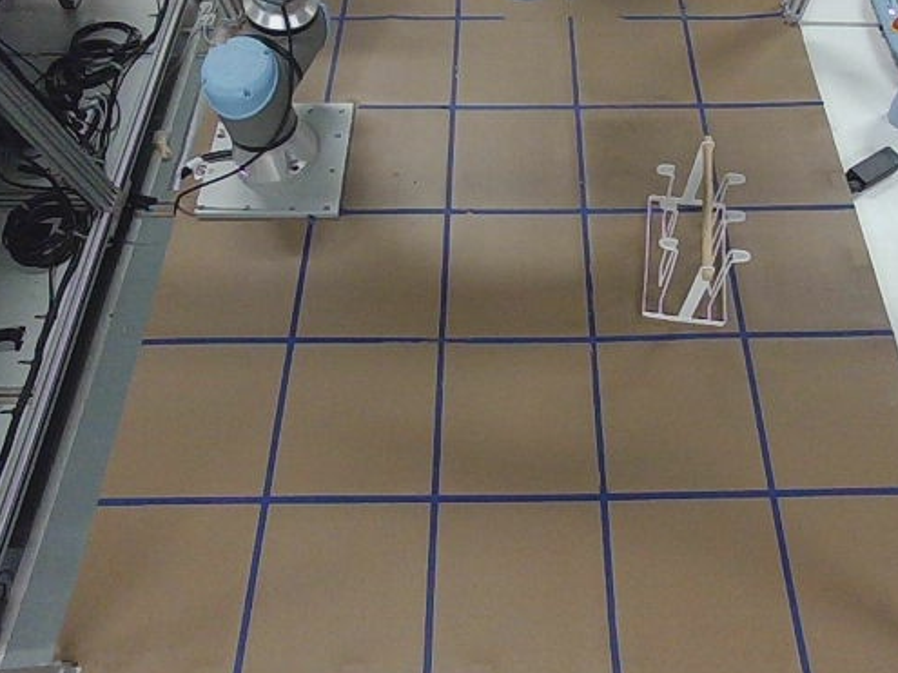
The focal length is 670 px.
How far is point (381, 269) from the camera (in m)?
1.13
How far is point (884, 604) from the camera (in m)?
0.87
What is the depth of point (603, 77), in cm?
134.3
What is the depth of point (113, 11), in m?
2.40
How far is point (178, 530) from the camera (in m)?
0.93
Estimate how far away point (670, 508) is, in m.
0.94
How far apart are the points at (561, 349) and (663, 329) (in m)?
0.17
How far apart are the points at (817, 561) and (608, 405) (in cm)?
34.1
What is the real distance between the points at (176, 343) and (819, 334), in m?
1.02
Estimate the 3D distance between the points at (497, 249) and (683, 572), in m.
0.56
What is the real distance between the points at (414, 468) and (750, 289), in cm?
60.5
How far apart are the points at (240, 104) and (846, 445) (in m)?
1.04
